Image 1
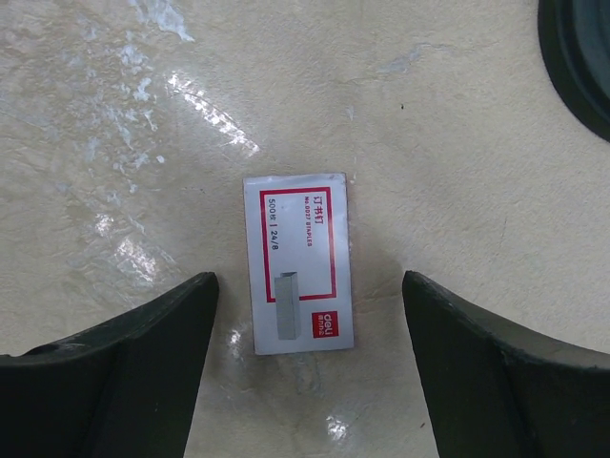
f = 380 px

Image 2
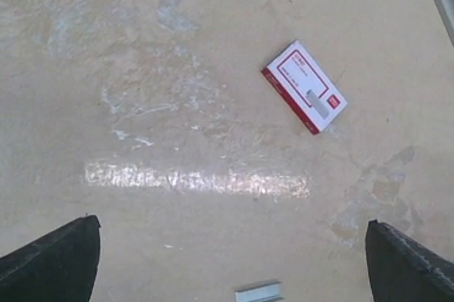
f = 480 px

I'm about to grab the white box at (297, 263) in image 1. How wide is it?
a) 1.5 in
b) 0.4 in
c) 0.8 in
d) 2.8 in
a) 1.5 in
